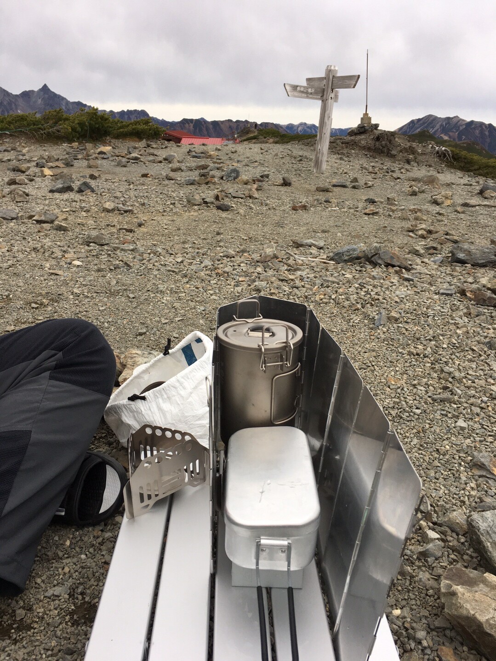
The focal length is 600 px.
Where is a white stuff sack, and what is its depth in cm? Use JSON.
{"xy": [168, 395], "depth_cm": 85.9}
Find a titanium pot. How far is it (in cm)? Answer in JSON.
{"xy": [258, 374], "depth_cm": 70.2}
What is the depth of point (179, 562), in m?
0.678
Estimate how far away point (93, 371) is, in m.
0.815
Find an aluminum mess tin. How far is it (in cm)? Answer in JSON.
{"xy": [270, 495], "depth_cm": 61.8}
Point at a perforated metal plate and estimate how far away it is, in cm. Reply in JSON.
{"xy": [162, 466], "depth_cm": 73.2}
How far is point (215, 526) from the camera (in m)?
0.721
